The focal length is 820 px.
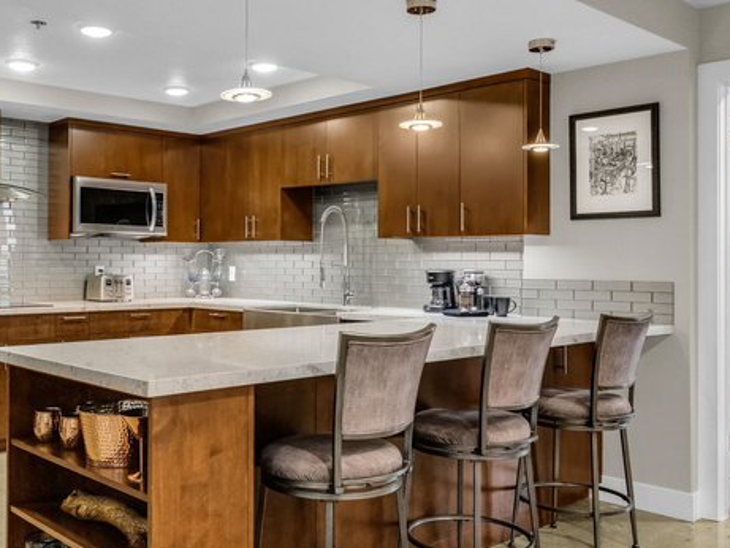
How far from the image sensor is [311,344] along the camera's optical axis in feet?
9.18

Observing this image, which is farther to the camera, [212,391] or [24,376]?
[24,376]

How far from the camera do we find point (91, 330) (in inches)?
217

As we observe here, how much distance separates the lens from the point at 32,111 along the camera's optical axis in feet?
18.2

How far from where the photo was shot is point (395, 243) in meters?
5.75

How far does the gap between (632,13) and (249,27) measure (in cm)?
165

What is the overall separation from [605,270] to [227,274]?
3.58m

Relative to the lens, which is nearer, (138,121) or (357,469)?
(357,469)

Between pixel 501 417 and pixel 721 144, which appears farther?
pixel 721 144

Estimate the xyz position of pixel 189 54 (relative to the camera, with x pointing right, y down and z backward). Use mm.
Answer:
(-1016, -1256, -4589)

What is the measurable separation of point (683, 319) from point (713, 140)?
86cm

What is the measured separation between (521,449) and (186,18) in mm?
2189

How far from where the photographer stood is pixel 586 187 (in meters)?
4.45

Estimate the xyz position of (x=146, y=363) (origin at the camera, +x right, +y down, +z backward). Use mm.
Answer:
(-627, 255, -2270)

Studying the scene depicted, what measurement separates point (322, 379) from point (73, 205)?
360cm

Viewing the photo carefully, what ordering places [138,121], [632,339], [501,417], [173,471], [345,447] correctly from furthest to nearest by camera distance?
[138,121] > [632,339] > [501,417] > [345,447] > [173,471]

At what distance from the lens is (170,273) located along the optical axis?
685 cm

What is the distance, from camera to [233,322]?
5972 mm

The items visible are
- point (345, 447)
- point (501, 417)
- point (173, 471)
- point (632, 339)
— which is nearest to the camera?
point (173, 471)

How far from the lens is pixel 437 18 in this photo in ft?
11.5

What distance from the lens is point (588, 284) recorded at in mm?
4488

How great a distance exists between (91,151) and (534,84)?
3216mm

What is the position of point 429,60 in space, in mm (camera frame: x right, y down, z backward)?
(317, -1098, -4279)
